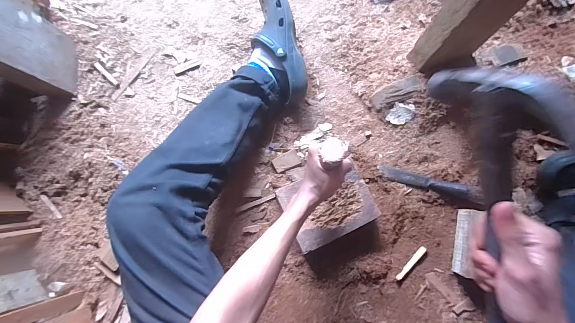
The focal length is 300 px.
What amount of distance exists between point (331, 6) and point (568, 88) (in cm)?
60.7

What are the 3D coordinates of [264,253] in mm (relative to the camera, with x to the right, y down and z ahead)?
(-31, 125, 403)

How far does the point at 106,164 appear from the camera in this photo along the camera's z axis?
63.0cm

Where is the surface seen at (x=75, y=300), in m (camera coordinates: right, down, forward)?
(-0.407, 0.268, 0.569)

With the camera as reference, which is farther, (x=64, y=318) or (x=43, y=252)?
(x=43, y=252)

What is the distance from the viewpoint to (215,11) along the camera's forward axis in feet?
2.545

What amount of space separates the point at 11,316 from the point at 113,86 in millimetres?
474

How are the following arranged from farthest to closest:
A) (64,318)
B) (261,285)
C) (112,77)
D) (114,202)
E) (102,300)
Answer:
1. (112,77)
2. (102,300)
3. (64,318)
4. (114,202)
5. (261,285)

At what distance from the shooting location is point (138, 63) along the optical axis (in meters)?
0.722

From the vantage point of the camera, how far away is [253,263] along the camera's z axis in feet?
1.279

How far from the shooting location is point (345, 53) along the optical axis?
74.2cm

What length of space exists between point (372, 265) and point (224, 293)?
1.213ft

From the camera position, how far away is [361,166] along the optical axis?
2.201ft

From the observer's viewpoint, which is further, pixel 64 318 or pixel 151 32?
pixel 151 32

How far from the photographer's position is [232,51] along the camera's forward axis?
75.0cm

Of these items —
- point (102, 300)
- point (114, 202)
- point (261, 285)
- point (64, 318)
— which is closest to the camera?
point (261, 285)

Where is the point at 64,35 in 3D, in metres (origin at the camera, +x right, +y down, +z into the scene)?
(-0.505, -0.285, 0.672)

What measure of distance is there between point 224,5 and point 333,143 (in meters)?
0.565

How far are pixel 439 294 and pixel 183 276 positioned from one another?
51.8 cm

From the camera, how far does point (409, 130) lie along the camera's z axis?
66.5cm

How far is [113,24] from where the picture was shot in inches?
28.94

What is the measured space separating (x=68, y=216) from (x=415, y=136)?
0.760m

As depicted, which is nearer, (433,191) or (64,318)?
(64,318)
